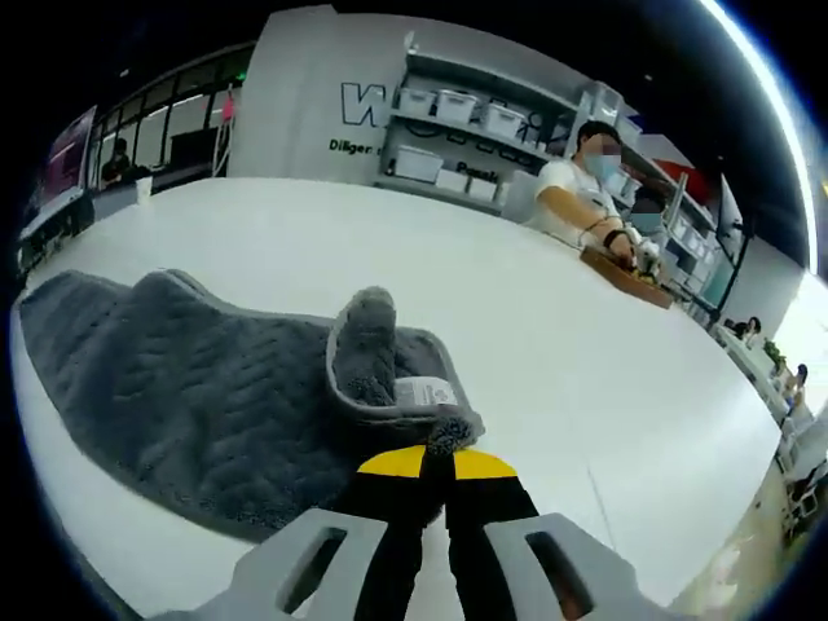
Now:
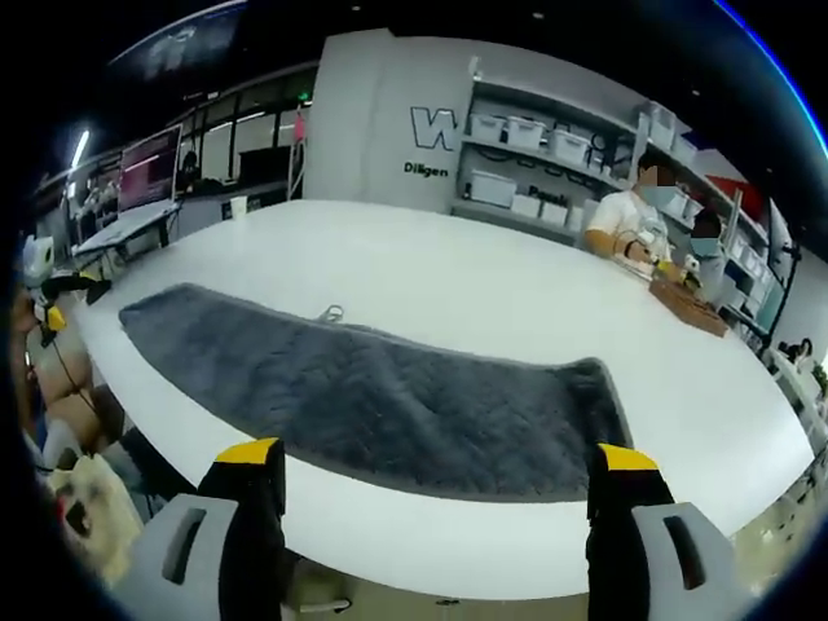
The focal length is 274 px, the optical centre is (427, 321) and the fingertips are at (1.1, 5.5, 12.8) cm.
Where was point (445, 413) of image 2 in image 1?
[191, 380]
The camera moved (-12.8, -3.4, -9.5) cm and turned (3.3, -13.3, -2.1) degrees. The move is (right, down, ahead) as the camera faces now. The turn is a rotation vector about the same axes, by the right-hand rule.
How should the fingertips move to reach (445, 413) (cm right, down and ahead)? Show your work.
Same point in image 1: (191, 380)
Lens distortion: too large to triangulate
Estimated depth ≈ 24.4 cm
Right of the camera ≈ 1.7 cm
Down from the camera ≈ 8.5 cm
From the fingertips = (right, down, depth) - fingertips = (1.7, 8.5, 24.4) - (1.1, 5.5, 12.8) = (0.6, 3.0, 11.6) cm
Between the fingers? no
